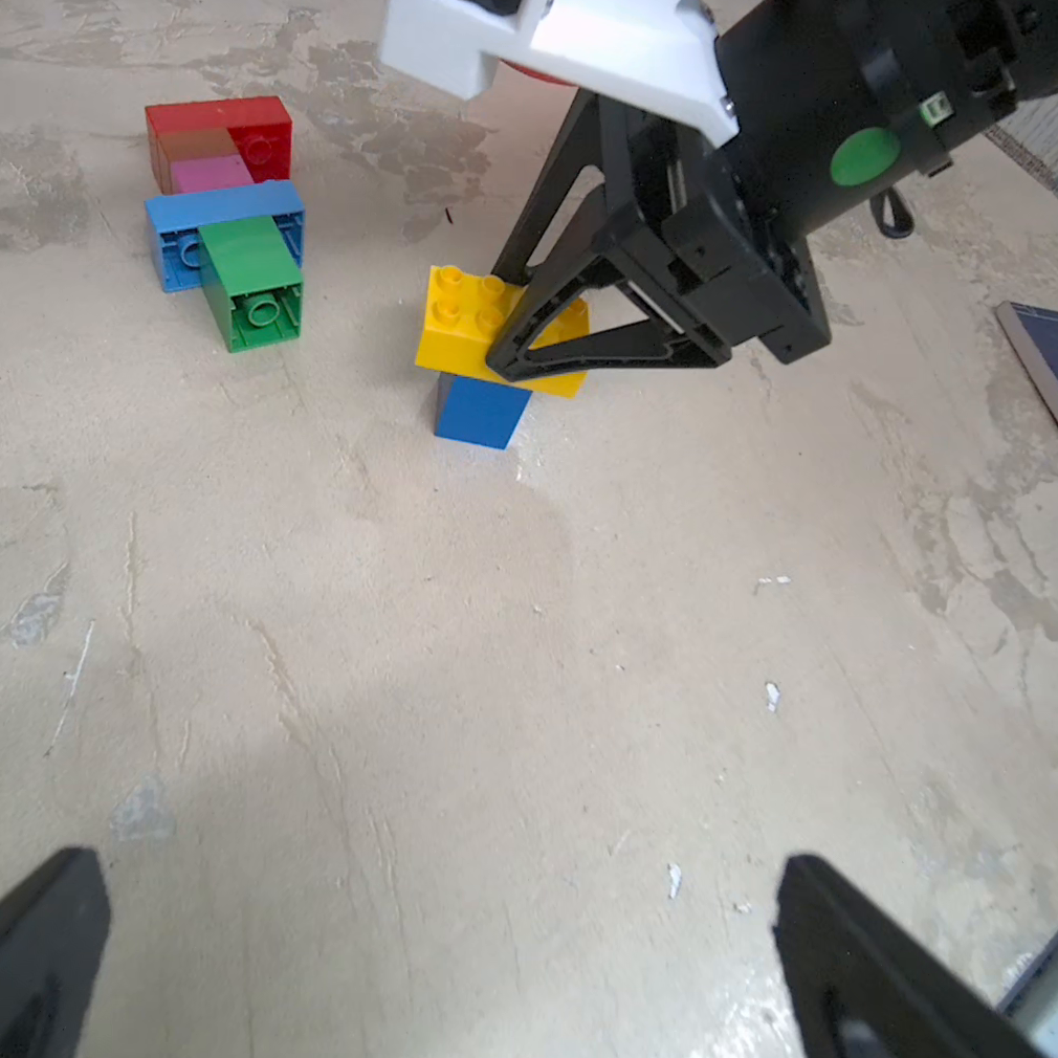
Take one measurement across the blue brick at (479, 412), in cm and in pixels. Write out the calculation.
Physical span ≈ 3.3 cm
Endpoints: (438, 403), (519, 421)
Span in pixels = √((519 - 438)² + (421 - 403)²) = 83 px
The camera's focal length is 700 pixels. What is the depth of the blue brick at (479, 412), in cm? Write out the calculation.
Depth = focal length · physical span / span in pixels = 700 · 3.3 / 83 = 27.8 cm
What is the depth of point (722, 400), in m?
0.344
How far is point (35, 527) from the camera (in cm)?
23.8
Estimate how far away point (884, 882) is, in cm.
24.0
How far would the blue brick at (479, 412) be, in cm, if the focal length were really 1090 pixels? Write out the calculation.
Depth = focal length · physical span / span in pixels = 1090 · 3.3 / 83 = 43.3 cm
